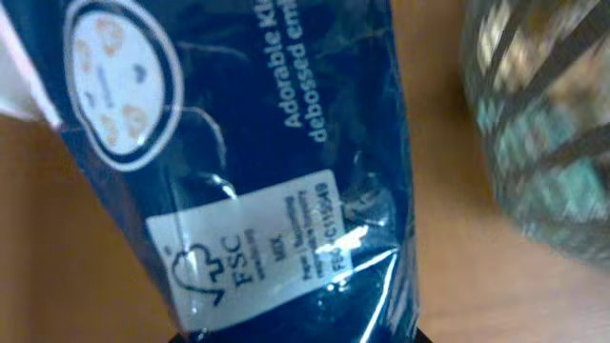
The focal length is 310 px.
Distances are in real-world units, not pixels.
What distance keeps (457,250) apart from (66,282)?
541 millimetres

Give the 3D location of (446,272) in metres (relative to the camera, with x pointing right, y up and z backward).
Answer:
(0.144, -0.104, -0.318)

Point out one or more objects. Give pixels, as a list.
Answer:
- dark blue packet (287, 162)

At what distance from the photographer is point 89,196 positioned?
18.68 inches

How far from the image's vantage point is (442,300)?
31.4 cm

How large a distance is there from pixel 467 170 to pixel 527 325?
15.7 cm

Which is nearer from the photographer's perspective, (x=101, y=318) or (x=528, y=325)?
(x=528, y=325)

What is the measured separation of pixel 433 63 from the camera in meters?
0.361

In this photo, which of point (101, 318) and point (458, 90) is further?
point (101, 318)

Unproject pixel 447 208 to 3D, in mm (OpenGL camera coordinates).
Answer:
(150, -39, -329)

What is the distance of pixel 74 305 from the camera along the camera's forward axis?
1.462ft

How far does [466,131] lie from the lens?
33.7cm

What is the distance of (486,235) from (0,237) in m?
0.632

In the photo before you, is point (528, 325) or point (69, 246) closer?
point (528, 325)

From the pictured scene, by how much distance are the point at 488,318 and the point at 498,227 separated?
90mm

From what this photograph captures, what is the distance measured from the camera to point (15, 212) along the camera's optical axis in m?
0.460

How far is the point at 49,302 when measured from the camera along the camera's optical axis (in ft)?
1.507

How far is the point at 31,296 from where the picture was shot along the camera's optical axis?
0.451 meters
